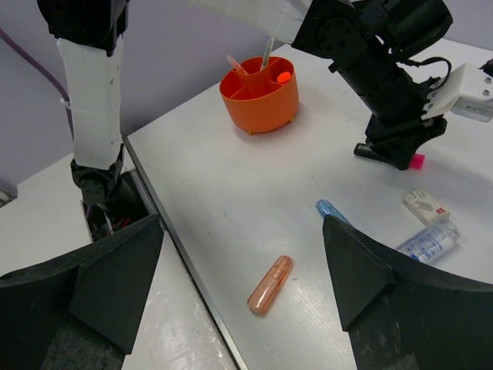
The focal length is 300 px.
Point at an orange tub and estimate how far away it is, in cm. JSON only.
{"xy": [260, 104], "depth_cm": 53.8}
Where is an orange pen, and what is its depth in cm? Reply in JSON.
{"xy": [260, 300], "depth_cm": 38.4}
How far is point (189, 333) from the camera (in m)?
0.392
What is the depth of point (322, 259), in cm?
41.1
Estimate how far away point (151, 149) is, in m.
0.682
